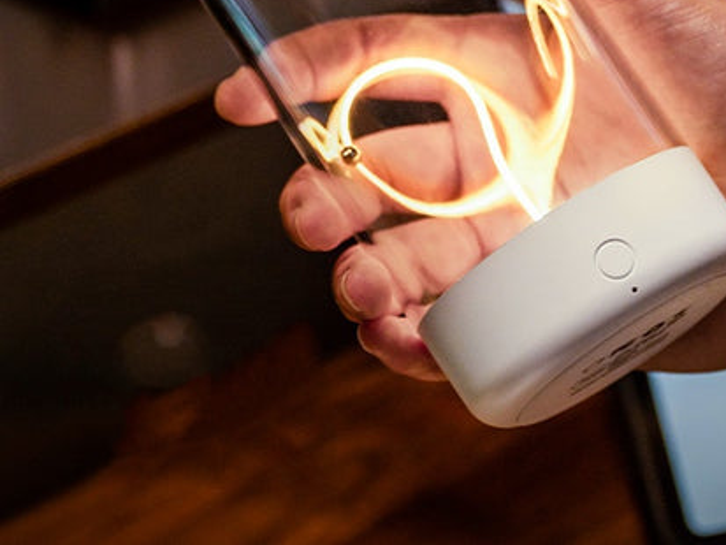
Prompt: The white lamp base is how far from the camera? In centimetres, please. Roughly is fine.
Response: 38 centimeters

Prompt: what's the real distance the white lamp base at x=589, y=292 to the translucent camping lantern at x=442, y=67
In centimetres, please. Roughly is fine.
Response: 8 centimeters

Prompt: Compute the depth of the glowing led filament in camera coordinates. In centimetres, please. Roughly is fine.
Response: 43 centimeters

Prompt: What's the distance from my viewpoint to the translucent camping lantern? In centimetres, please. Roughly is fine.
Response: 43 centimeters

